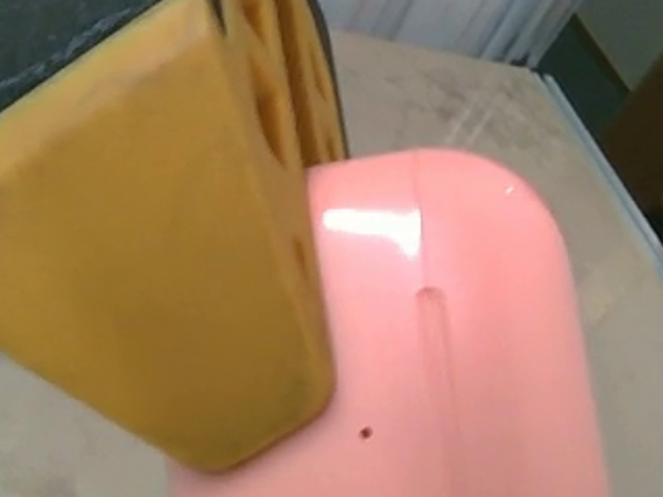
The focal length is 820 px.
Query: Camera-to-case near 400,477 range in centimetres? Leave out the unit.
Result: 7.7
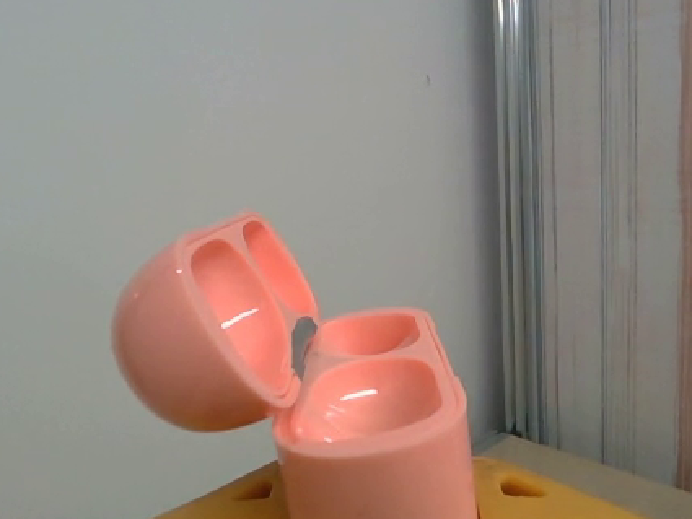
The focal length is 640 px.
Query: Camera-to-open case near 363,510 range in centimetres? Leave out the unit.
Result: 6.1
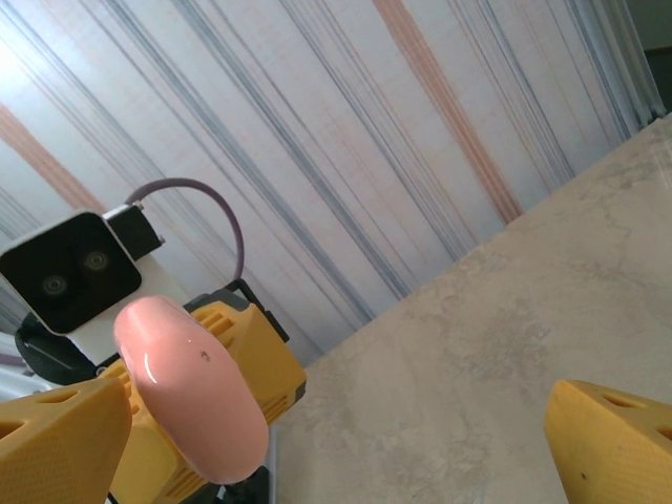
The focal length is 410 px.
Query: Camera-to-spot at pixel 397,204 range in centimetres? Leave out the unit.
Result: 66.9
